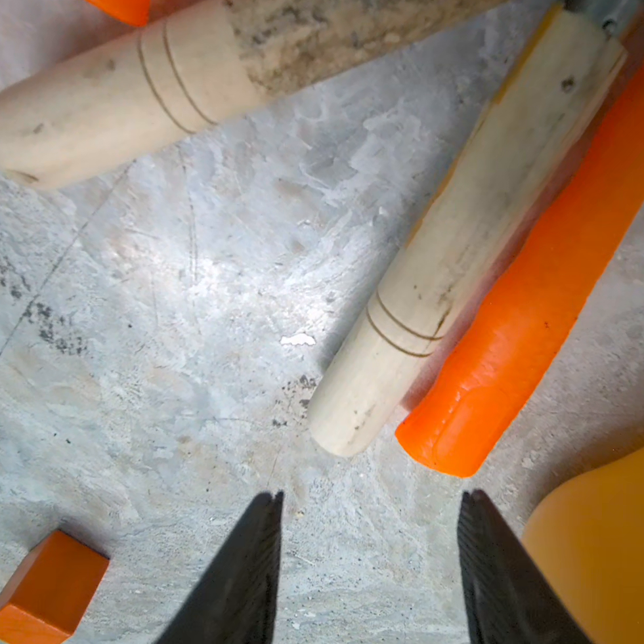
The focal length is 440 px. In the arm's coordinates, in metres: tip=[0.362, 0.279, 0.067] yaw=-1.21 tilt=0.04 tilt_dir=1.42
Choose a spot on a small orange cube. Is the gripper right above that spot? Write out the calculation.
Small orange cube: pixel (37, 611)
Going straight down, the gripper lands at: (369, 396)
Offset right in the picture: about -0.134 m
Offset up in the picture: about -0.110 m
Picture right, in the arm's axes = (cos(yaw), sin(yaw)) = (cos(-1.21), sin(-1.21)) = (0.353, -0.936)
Picture up, in the arm's axes = (-sin(yaw), cos(yaw)) = (0.936, 0.353)
Move = offset right * picture right + offset up * picture up = -0.134 * (0.353, -0.936) + (-0.110) * (0.936, 0.353) = (-0.150, 0.087) m
Goal = tip + move = (0.362, 0.279) + (-0.150, 0.087) = (0.212, 0.366) m
Length of the move = sqrt((-0.150)^2 + 0.087^2) = 0.173 m
Lined up (within 0.02 m)? 0.173 >= 0.02, so no
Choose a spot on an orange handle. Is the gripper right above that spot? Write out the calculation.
Orange handle: pixel (496, 365)
Going straight down, the gripper lands at: (369, 396)
Offset right in the picture: about 0.037 m
Offset up in the picture: about 0.006 m
Picture right, in the arm's axes = (cos(yaw), sin(yaw)) = (cos(-1.21), sin(-1.21)) = (0.353, -0.936)
Picture up, in the arm's axes = (-sin(yaw), cos(yaw)) = (0.936, 0.353)
Move = offset right * picture right + offset up * picture up = 0.037 * (0.353, -0.936) + 0.006 * (0.936, 0.353) = (0.019, -0.033) m
Goal = tip + move = (0.362, 0.279) + (0.019, -0.033) = (0.381, 0.246) m
Length of the move = sqrt(0.019^2 + (-0.033)^2) = 0.038 m
Lined up (within 0.02 m)? 0.038 >= 0.02, so no
